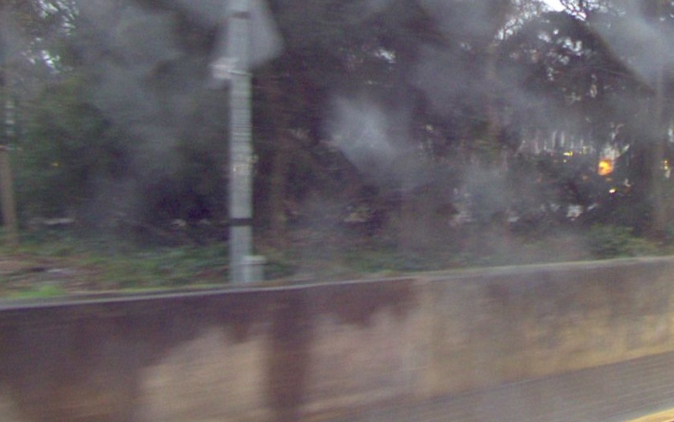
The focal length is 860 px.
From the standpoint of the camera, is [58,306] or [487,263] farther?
[487,263]

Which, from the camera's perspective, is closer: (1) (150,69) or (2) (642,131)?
(1) (150,69)

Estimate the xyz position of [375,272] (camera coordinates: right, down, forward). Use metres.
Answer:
(0.32, 0.48, 7.05)

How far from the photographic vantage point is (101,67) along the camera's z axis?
9.80 m

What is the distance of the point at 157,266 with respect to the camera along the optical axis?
829 centimetres

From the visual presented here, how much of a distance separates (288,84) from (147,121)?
1.55 metres

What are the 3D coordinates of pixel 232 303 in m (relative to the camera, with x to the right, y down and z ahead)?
(-0.93, 0.81, 7.97)

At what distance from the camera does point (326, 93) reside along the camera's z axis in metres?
8.70

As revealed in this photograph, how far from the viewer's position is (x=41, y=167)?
42.8 feet

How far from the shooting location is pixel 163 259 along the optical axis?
8.76m

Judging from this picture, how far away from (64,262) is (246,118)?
288 cm

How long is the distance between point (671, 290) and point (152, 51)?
6280mm

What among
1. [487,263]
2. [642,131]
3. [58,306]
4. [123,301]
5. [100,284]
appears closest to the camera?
[58,306]

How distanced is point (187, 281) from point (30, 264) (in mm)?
3074

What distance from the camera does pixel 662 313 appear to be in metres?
7.05

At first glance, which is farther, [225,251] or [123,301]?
[225,251]

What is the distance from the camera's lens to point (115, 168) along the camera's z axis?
12.8m

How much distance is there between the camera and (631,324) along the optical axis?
677 centimetres

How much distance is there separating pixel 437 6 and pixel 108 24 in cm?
368

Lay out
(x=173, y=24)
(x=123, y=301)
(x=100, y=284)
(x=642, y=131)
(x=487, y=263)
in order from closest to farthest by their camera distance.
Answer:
(x=123, y=301) < (x=487, y=263) < (x=100, y=284) < (x=173, y=24) < (x=642, y=131)

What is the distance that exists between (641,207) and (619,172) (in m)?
0.87

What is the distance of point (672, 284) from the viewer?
23.3 ft

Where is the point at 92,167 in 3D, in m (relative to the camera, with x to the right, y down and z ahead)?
(-3.53, -0.62, 12.81)
